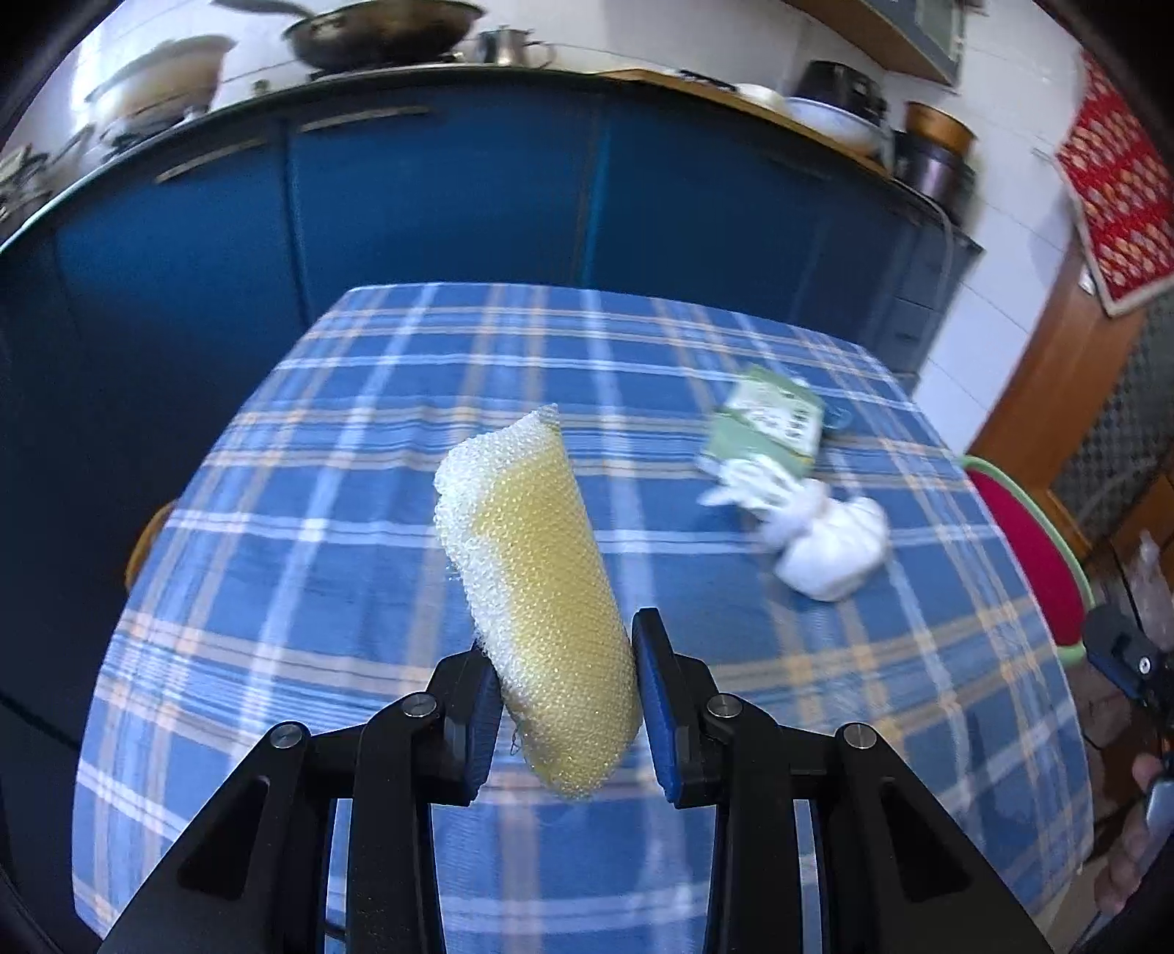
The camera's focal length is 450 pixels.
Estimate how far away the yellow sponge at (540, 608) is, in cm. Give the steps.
Actual size ≈ 3.2 cm
Opposite edges: (477, 628), (609, 587)
Size in the image = √((609 − 477)² + (628 − 587)²) = 138 px
Depth = focal length × actual size ÷ size in the image = 450 × 3.2 ÷ 138 = 10.4 cm
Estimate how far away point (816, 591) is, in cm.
17.1
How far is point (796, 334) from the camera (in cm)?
40.2
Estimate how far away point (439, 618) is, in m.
0.167
